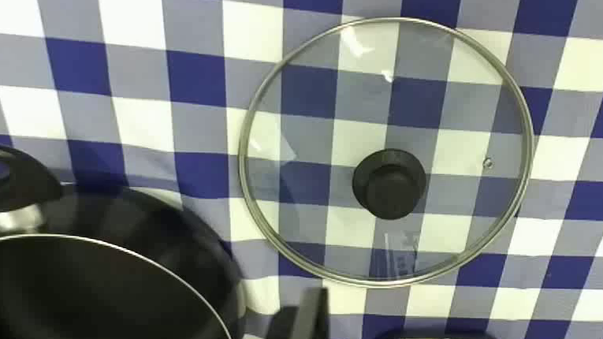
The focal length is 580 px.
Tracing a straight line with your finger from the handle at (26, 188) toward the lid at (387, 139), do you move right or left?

right

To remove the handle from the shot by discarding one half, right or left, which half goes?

left

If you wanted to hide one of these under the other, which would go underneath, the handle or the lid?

the handle

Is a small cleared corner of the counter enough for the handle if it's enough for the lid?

yes

